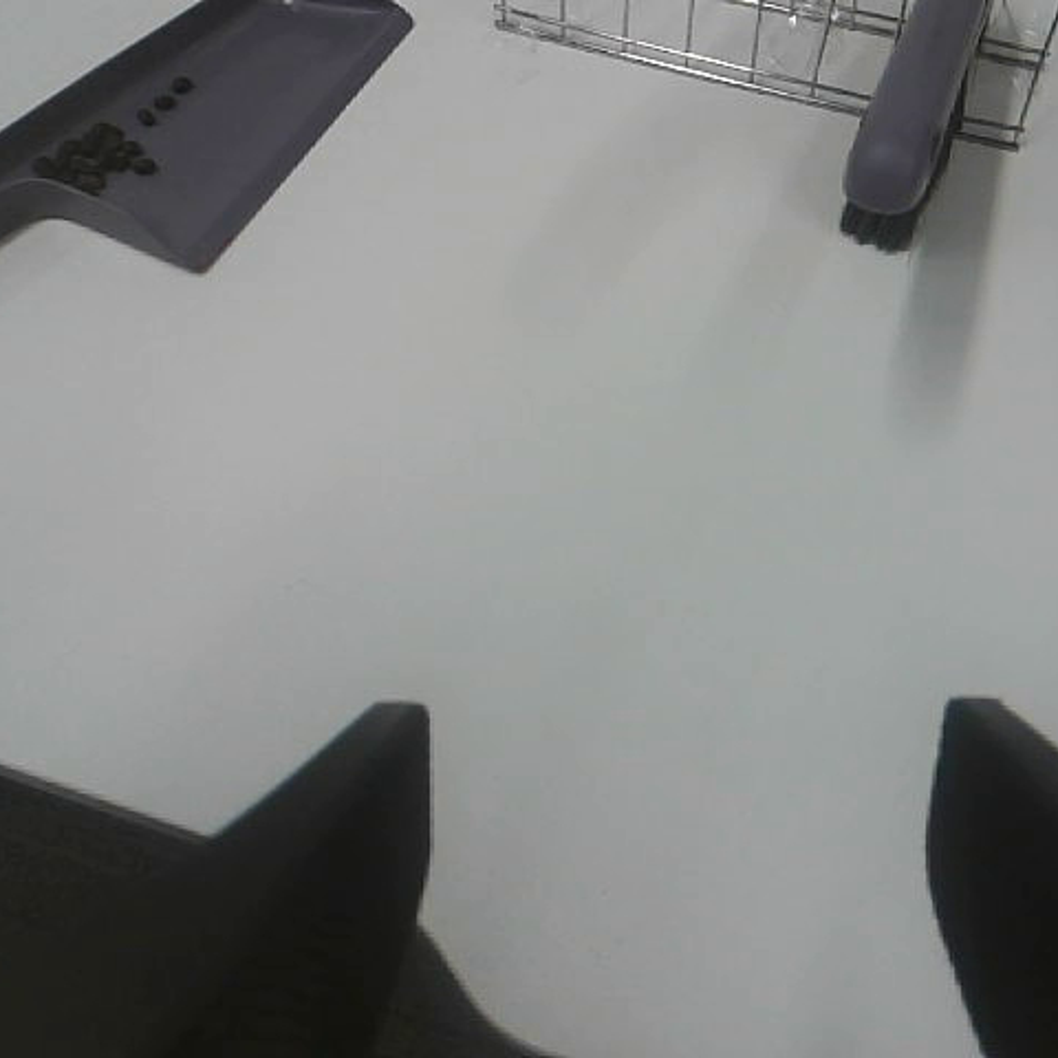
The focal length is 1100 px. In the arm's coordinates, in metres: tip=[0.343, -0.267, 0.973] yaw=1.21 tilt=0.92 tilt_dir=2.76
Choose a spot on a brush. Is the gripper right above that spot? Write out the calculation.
Brush: at (913, 122)
Going straight down, the gripper lands at: (636, 1034)
Gap right in the image: about 0.095 m
Gap up in the image: about 0.293 m
Image right, in the arm's axes = (cos(yaw), sin(yaw)) = (cos(1.21), sin(1.21)) = (0.353, 0.936)
Image up, in the arm's axes = (-sin(yaw), cos(yaw)) = (-0.936, 0.353)
Move = gap right * image right + gap up * image up = 0.095 * (0.353, 0.936) + 0.293 * (-0.936, 0.353) = (-0.241, 0.192) m
Target = tip + move = (0.343, -0.267) + (-0.241, 0.192) = (0.102, -0.075) m
Distance to move = sqrt((-0.241)^2 + 0.192^2) = 0.308 m
Lined up (within 0.02 m)? 0.308 >= 0.02, so no
